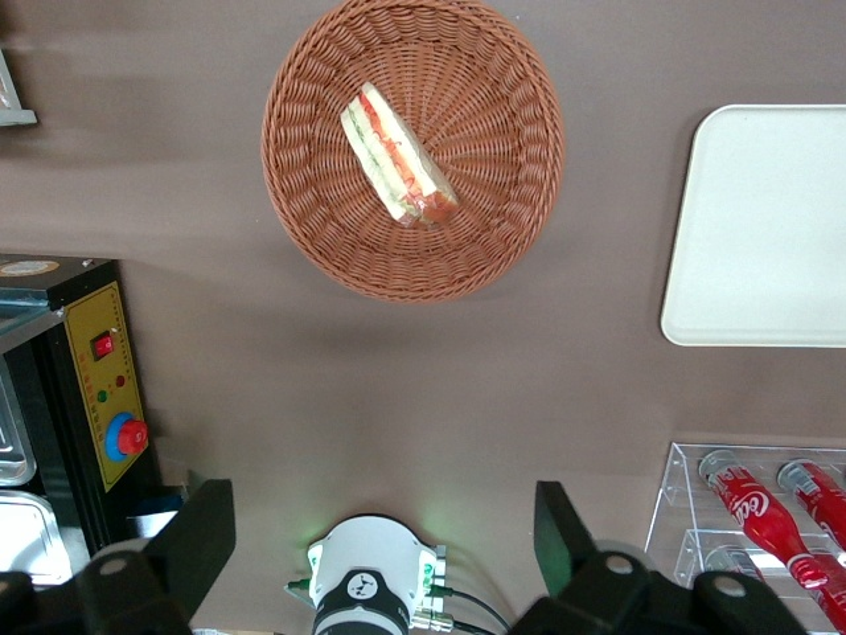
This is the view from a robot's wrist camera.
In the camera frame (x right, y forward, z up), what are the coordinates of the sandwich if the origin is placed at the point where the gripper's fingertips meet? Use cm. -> -1.4, 29.0, 20.0
